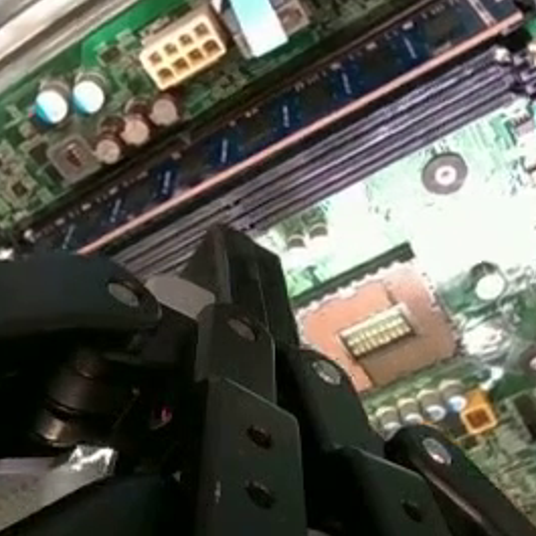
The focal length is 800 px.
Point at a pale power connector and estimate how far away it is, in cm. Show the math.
Position in the image: (183, 51)
Edges: (146, 70), (219, 27)
Size in the image = √((219 - 146)² + (70 - 27)²) = 85 px
Physical size ≈ 2.0 cm
Depth = focal length × physical size / size in the image = 800 × 2.0 / 85 = 18.8 cm
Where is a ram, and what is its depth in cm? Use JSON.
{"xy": [288, 114], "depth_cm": 17.8}
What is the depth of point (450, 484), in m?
0.111
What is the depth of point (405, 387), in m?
0.255
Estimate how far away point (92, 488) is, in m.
0.083
